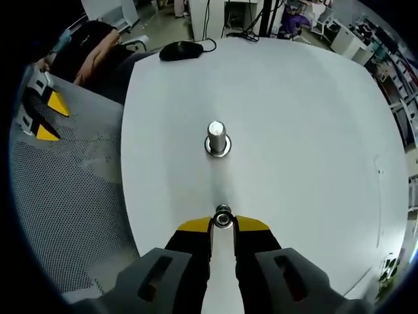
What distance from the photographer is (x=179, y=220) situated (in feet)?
0.585

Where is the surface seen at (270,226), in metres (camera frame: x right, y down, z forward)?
(0.076, 0.099, 0.172)

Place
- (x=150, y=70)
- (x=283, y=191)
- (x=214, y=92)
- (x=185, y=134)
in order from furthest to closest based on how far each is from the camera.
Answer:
(x=150, y=70) → (x=214, y=92) → (x=185, y=134) → (x=283, y=191)

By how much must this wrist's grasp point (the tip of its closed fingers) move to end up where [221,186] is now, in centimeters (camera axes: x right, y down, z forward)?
(-0.6, -1.4, 6.2)

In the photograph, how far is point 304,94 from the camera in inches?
9.03

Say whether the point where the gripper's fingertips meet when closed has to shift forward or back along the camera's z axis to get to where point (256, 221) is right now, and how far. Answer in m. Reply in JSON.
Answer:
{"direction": "back", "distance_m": 0.044}

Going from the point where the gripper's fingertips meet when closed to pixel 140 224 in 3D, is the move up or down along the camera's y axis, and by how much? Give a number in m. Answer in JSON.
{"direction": "down", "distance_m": 0.052}

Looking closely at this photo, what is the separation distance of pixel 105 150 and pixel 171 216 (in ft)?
0.598

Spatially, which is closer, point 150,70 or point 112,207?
point 112,207

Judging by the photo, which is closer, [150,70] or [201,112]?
[201,112]

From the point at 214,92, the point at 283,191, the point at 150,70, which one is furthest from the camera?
the point at 150,70

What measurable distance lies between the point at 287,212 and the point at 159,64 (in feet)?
1.347

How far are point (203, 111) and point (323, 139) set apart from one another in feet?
0.747

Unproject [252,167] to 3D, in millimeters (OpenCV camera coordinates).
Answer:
(50, 15, 195)

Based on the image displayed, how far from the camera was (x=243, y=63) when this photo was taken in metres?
0.253

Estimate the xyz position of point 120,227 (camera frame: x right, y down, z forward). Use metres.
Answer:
(-0.181, 0.131, 0.184)

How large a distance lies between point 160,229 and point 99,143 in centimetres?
19.4

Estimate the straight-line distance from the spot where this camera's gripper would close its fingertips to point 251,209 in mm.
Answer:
66

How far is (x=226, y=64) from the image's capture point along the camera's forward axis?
25.2 cm

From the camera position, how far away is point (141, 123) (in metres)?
0.220

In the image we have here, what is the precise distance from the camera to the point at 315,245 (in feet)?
0.515

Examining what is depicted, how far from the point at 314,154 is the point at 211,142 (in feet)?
0.591

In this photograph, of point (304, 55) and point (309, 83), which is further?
point (304, 55)

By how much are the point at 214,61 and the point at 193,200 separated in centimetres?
28.4

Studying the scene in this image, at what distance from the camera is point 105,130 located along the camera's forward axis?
0.671ft

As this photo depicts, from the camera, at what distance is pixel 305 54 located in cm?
27.6

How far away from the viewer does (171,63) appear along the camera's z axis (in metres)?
0.262
